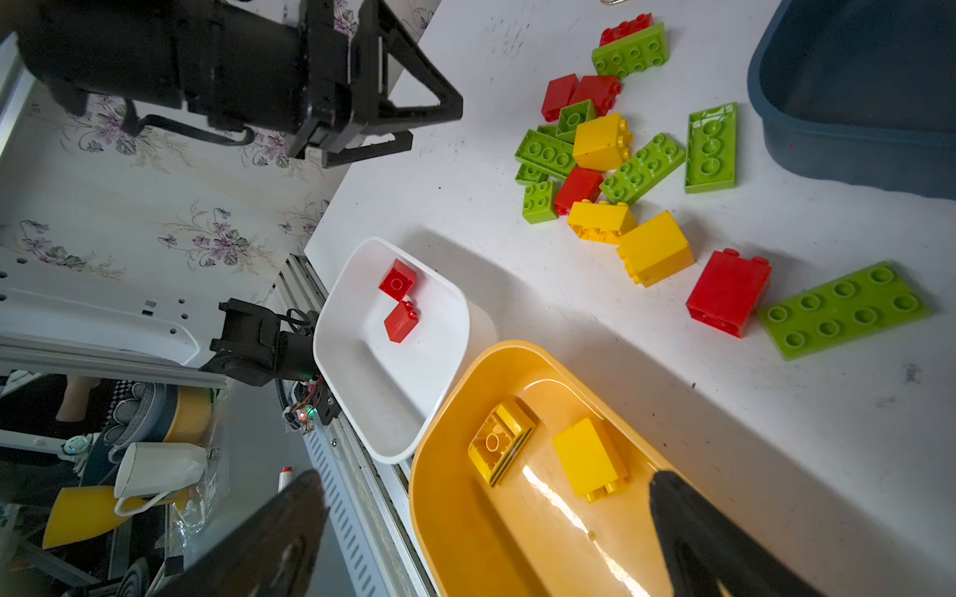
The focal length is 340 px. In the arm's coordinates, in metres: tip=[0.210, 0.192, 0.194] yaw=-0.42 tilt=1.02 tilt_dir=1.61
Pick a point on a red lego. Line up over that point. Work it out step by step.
Red lego: pixel (732, 282)
Spot straight below the gripper: (637, 461)
Error right in the image: about 0.079 m
Error up in the image: about 0.096 m
Image right, in the arm's axes = (cos(yaw), sin(yaw)) = (cos(-0.42), sin(-0.42)) = (0.913, -0.408)
Image up, in the arm's axes = (-sin(yaw), cos(yaw)) = (0.408, 0.913)
Move = error right * image right + error up * image up = 0.079 * (0.913, -0.408) + 0.096 * (0.408, 0.913) = (0.111, 0.055) m
Goal = tip + move = (0.210, 0.192) + (0.111, 0.055) = (0.321, 0.247) m
Length of the move = sqrt(0.111^2 + 0.055^2) = 0.124 m
Already lined up (within 0.02 m)? 0.124 >= 0.02, so no
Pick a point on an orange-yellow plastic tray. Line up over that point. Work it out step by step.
Orange-yellow plastic tray: pixel (513, 540)
Spot straight below the gripper: (637, 461)
Error right in the image: about -0.105 m
Error up in the image: about -0.055 m
Image right, in the arm's axes = (cos(yaw), sin(yaw)) = (cos(-0.42), sin(-0.42)) = (0.913, -0.408)
Image up, in the arm's axes = (-sin(yaw), cos(yaw)) = (0.408, 0.913)
Move = error right * image right + error up * image up = -0.105 * (0.913, -0.408) + (-0.055) * (0.408, 0.913) = (-0.118, -0.007) m
Goal = tip + move = (0.210, 0.192) + (-0.118, -0.007) = (0.092, 0.185) m
Length of the move = sqrt((-0.118)^2 + (-0.007)^2) = 0.118 m
Already lined up (within 0.02 m)? 0.118 >= 0.02, so no
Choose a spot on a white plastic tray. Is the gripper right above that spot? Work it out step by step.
White plastic tray: pixel (390, 380)
Spot straight below the gripper: (637, 461)
Error right in the image: about -0.274 m
Error up in the image: about 0.081 m
Image right, in the arm's axes = (cos(yaw), sin(yaw)) = (cos(-0.42), sin(-0.42)) = (0.913, -0.408)
Image up, in the arm's axes = (-sin(yaw), cos(yaw)) = (0.408, 0.913)
Move = error right * image right + error up * image up = -0.274 * (0.913, -0.408) + 0.081 * (0.408, 0.913) = (-0.217, 0.186) m
Goal = tip + move = (0.210, 0.192) + (-0.217, 0.186) = (-0.007, 0.378) m
Length of the move = sqrt((-0.217)^2 + 0.186^2) = 0.286 m
Lined up (within 0.02 m)? 0.286 >= 0.02, so no
